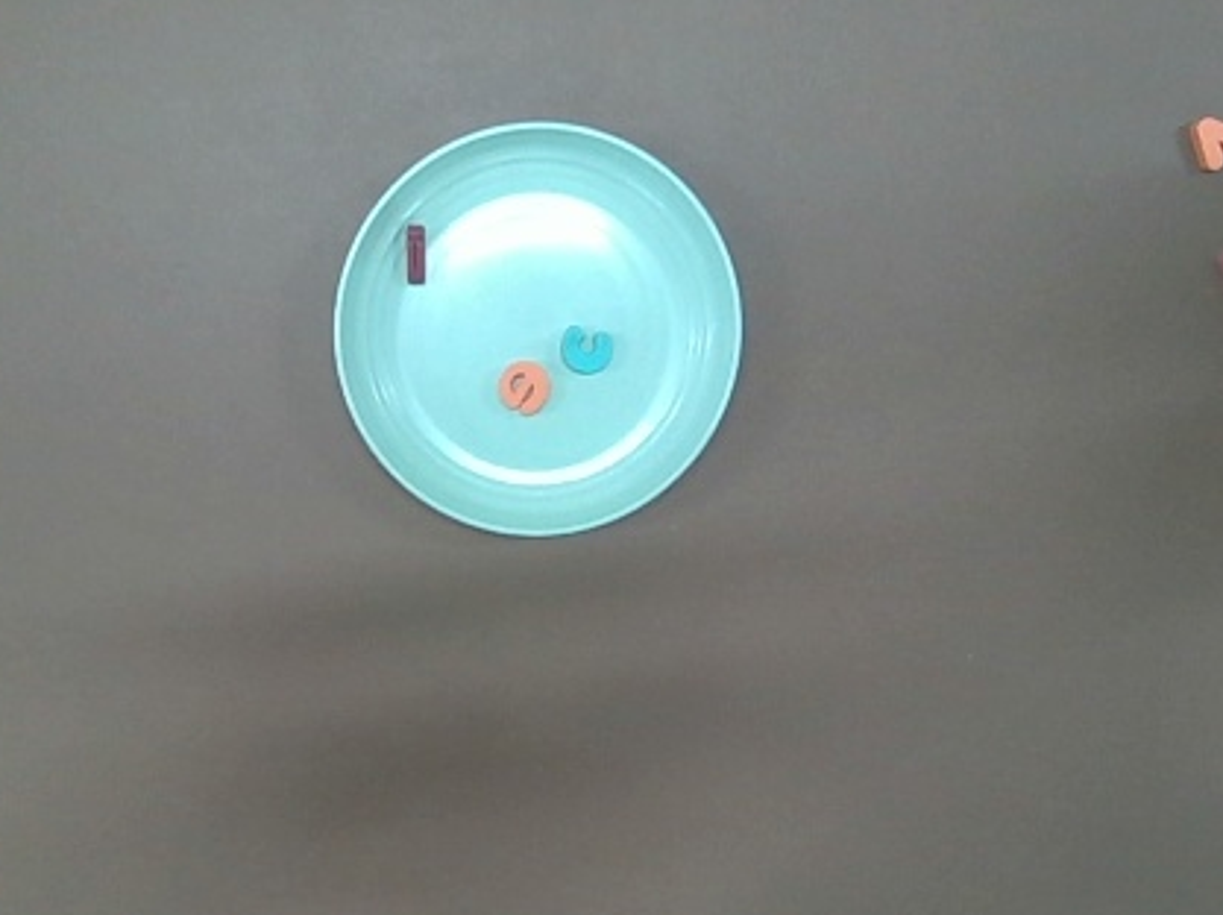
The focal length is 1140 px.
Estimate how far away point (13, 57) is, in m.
0.55
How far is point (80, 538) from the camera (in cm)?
59.4
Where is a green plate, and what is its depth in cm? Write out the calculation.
Position in the image: (500, 212)
Edge pixels: (332, 331), (743, 331)
Span in pixels = 743 - 332 = 411 px
Actual span: about 19.9 cm
Distance = focal length * actual span / span in pixels = 1140 * 19.9 / 411 = 55.2 cm
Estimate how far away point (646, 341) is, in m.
0.57
